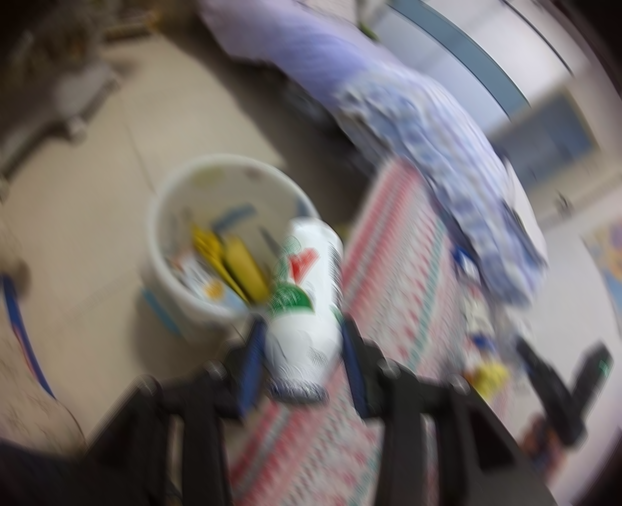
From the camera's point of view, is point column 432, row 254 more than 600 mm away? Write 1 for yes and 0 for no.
0
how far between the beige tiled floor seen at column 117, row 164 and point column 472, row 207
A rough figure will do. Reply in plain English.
The estimated distance from point column 472, row 207 to the beige tiled floor seen at column 117, row 164 is 883 mm.
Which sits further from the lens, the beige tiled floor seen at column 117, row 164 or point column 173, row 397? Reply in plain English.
Comparing how far point column 173, row 397 and the beige tiled floor seen at column 117, row 164 are from the camera, the farther is the beige tiled floor seen at column 117, row 164.
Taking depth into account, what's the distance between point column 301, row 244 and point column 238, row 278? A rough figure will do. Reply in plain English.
The direct distance between point column 301, row 244 and point column 238, row 278 works out to 228 mm.
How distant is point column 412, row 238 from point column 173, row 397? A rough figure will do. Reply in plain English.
Going straight from point column 173, row 397 to point column 412, row 238 covers 396 mm.
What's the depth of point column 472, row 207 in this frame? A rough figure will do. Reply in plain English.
Point column 472, row 207 lies at roughly 417 mm from the camera.
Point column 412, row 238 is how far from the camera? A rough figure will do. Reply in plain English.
Seen from the camera, point column 412, row 238 lies at a depth of 375 mm.
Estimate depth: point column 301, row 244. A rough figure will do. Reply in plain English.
The estimated depth of point column 301, row 244 from the camera is 131 mm.
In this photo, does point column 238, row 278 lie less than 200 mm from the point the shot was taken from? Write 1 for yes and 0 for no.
0
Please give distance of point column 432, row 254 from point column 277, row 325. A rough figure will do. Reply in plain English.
Point column 277, row 325 lies at a distance from point column 432, row 254 of about 386 mm.
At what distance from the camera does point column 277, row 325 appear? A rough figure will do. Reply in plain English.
The range from the camera to point column 277, row 325 is 100 mm.
